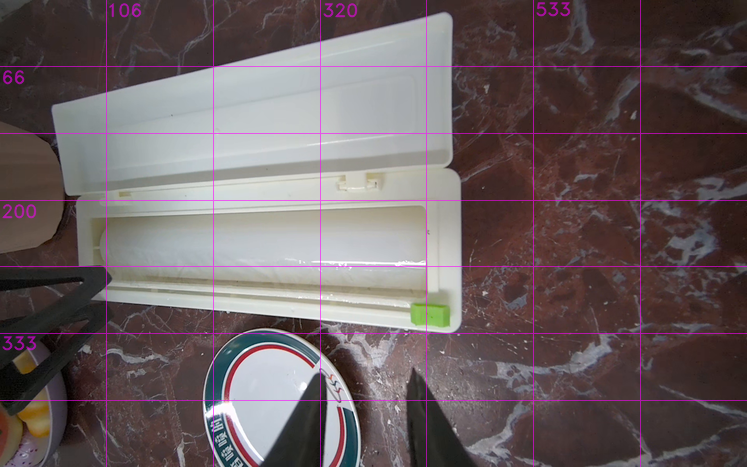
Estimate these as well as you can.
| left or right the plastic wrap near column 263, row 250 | left |
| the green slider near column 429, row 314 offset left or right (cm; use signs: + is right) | 3.6 |
